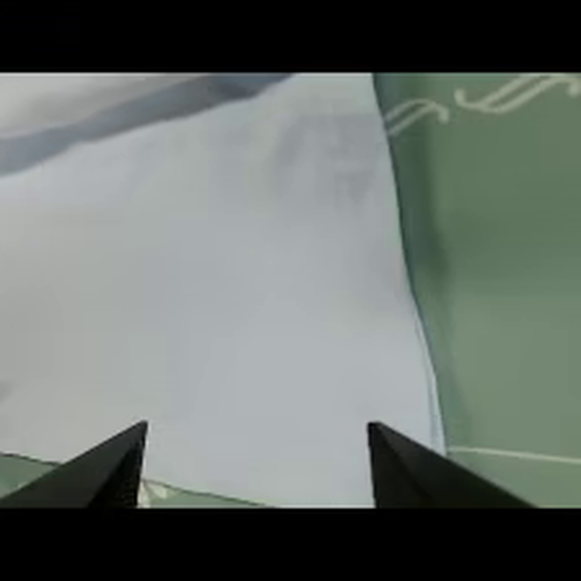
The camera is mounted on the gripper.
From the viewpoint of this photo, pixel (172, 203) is 26.1 cm away.
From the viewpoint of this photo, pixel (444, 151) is 18.6 cm away.
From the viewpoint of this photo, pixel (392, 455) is 17.1 cm away.
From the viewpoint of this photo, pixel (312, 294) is 23.3 cm away.
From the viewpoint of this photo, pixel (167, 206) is 26.3 cm away.
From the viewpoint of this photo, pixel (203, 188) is 24.8 cm away.
